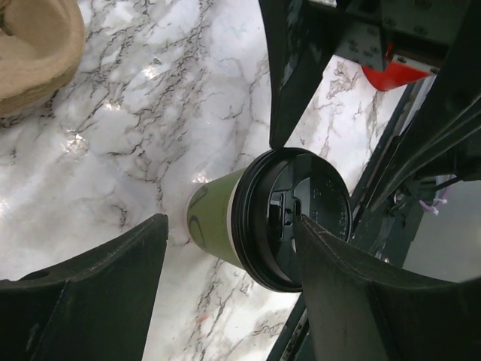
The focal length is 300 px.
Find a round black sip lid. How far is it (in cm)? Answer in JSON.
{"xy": [288, 183], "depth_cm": 16.6}
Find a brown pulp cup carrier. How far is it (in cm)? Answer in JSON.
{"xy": [42, 31], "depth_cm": 16.9}
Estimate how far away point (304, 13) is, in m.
0.16
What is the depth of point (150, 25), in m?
0.26
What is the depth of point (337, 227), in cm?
19.0
